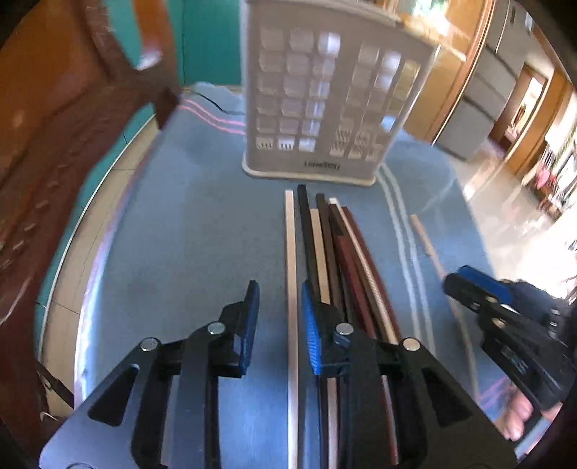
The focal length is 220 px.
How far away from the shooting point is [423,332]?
13.0 cm

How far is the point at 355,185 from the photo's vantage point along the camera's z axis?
0.672 feet

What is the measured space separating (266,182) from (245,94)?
8.2cm

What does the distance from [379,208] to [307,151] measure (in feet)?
0.278

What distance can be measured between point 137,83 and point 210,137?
0.100 metres

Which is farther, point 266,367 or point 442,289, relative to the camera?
point 442,289

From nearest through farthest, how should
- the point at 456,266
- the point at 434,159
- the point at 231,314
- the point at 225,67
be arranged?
the point at 231,314
the point at 456,266
the point at 434,159
the point at 225,67

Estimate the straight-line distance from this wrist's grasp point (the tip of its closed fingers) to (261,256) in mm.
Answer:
32

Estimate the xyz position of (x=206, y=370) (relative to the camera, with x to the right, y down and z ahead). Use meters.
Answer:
(-0.022, 0.042, 0.056)

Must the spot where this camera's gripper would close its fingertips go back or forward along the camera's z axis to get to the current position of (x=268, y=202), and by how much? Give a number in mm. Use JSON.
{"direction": "forward", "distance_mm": 51}

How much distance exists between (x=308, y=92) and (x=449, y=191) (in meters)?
0.207

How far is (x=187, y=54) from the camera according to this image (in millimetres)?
987

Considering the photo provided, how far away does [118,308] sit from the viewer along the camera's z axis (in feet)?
0.348

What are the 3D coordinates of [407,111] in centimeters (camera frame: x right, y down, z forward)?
(10.1, -9.6, 13.4)

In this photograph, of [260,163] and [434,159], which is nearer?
[260,163]

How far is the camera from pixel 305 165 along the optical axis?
0.625 feet

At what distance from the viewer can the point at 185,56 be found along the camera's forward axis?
0.997 meters

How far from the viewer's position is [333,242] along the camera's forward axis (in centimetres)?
16.5

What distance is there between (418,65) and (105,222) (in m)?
0.870

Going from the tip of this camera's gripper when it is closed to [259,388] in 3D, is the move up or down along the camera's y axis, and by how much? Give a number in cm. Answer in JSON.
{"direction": "down", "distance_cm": 5.5}

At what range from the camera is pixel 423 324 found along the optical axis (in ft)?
0.440

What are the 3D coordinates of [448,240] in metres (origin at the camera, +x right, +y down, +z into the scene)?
(0.173, 0.008, 0.178)

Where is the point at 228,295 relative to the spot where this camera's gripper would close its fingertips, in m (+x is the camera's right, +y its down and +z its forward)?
(-0.032, 0.005, 0.004)

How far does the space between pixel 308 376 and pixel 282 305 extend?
0.048 m

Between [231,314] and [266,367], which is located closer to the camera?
[231,314]

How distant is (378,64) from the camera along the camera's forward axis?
0.104 metres

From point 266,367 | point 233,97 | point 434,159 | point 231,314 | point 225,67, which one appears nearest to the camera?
point 231,314
